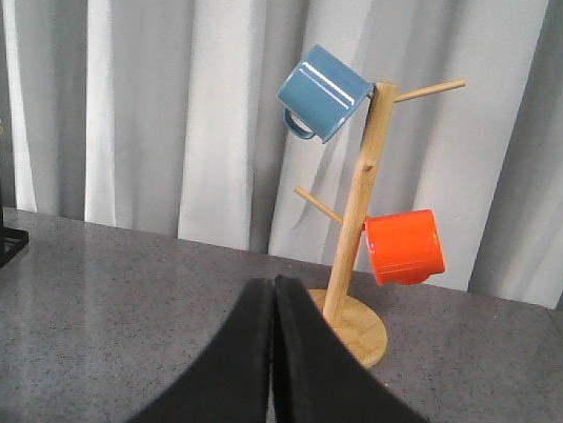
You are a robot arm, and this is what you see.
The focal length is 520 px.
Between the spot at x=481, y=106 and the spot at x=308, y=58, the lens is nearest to the spot at x=308, y=58.
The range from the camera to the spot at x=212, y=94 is 65.3 centimetres.
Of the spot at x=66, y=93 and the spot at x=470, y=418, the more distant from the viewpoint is the spot at x=66, y=93.
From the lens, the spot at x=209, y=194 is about 71.5 centimetres away.
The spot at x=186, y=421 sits 6.3 centimetres from the camera.
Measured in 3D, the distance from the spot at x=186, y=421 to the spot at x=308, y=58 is 44.5 centimetres.
